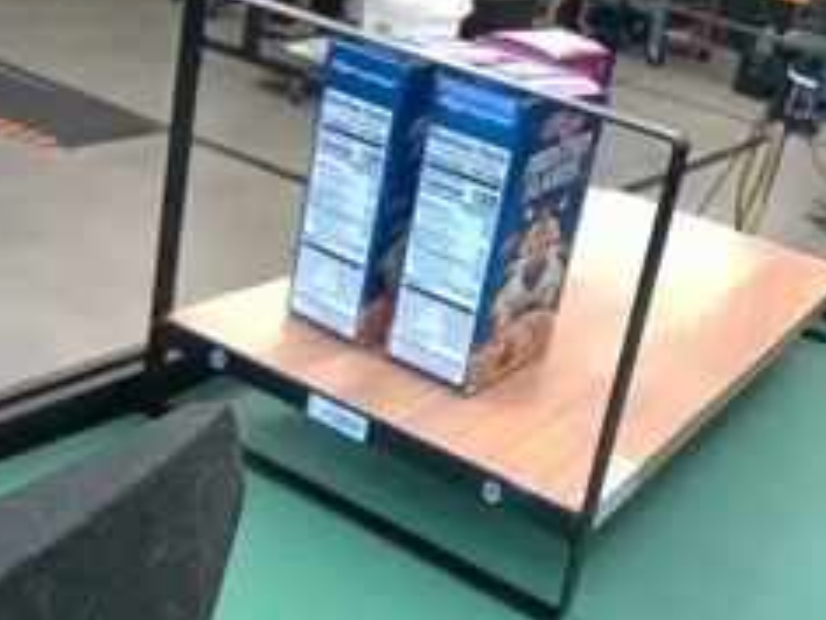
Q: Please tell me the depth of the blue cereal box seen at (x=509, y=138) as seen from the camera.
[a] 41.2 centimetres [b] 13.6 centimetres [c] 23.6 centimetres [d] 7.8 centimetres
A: [a]
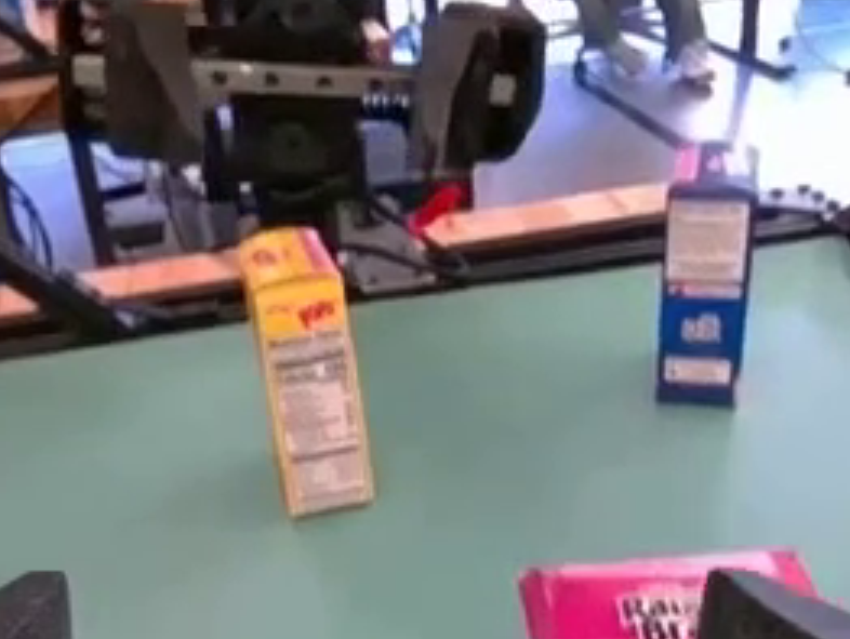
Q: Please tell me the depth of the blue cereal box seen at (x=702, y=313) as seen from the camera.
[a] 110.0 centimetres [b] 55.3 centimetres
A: [b]
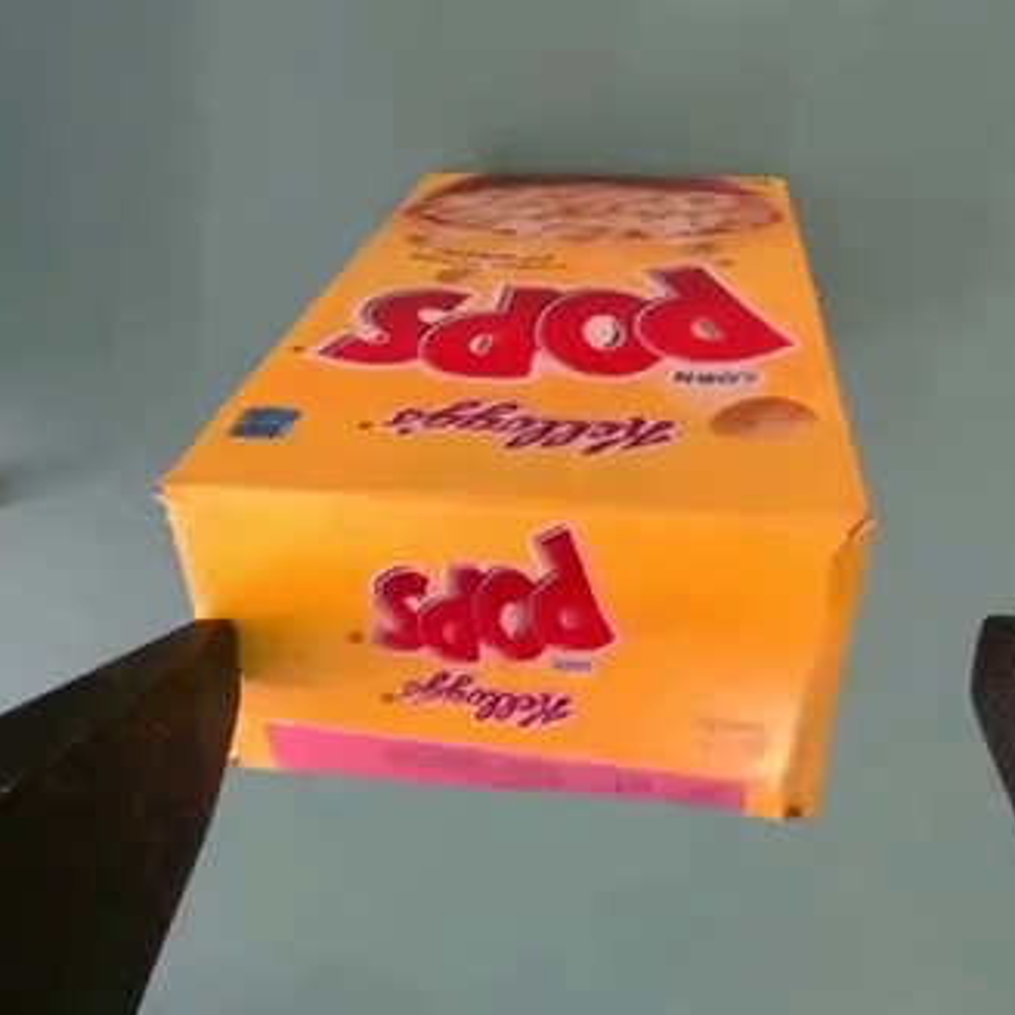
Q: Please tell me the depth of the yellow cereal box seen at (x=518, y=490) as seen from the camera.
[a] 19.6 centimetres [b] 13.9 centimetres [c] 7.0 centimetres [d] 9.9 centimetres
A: [d]
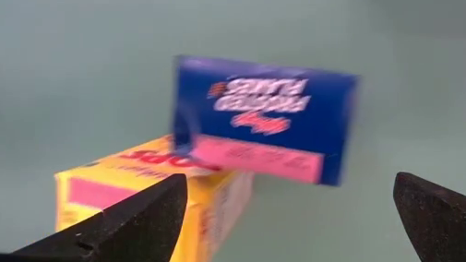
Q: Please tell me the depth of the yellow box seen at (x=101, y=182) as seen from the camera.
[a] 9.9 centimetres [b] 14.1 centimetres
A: [b]
